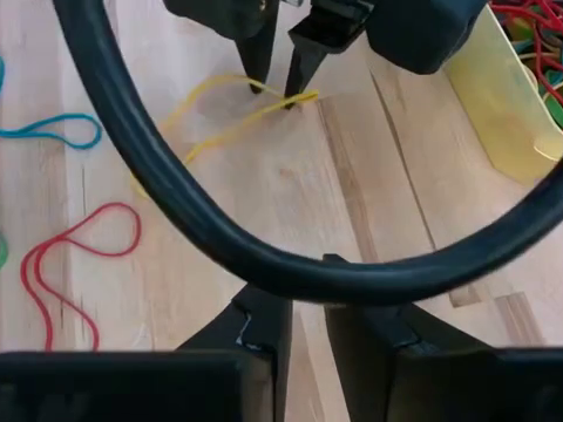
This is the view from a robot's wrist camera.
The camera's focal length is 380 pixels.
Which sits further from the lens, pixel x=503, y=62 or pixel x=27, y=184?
pixel x=27, y=184
